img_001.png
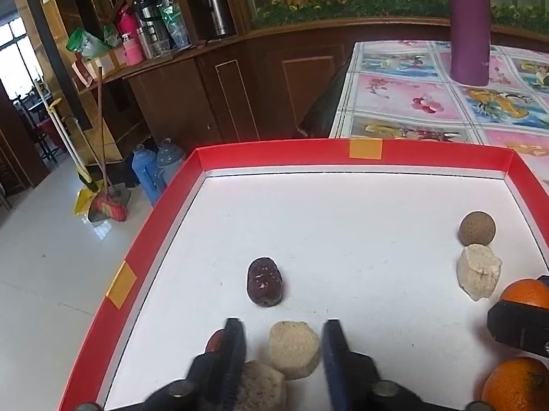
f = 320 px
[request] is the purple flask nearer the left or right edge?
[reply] right
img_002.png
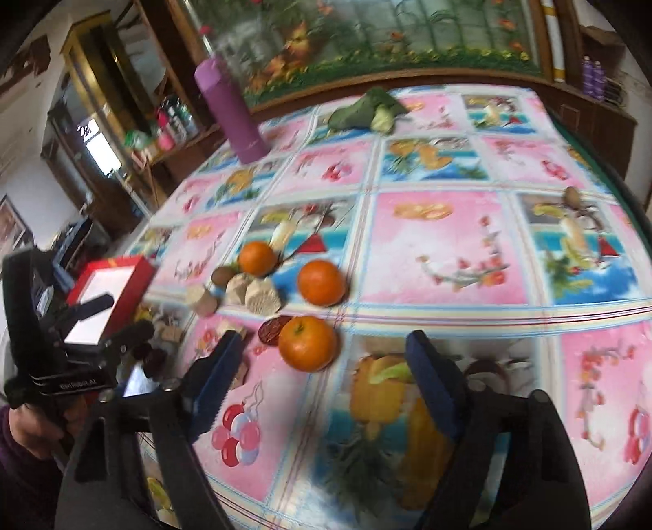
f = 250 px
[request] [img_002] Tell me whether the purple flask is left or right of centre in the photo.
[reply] left
